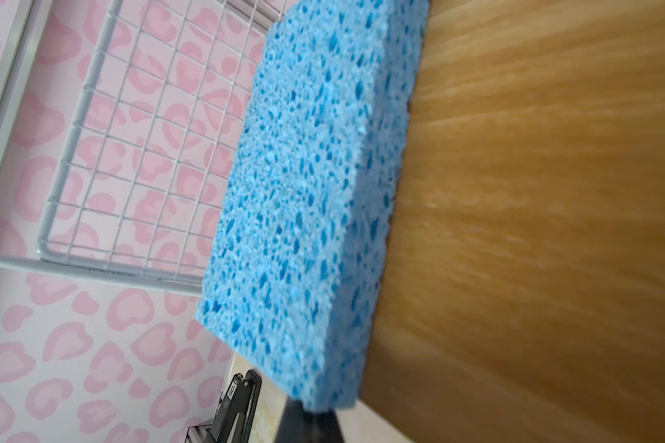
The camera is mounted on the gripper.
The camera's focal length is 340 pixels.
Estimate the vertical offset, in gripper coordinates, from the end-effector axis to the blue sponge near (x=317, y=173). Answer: 5.4 centimeters up
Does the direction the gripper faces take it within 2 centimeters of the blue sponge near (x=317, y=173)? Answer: No
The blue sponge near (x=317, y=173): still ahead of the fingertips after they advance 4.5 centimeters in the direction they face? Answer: No
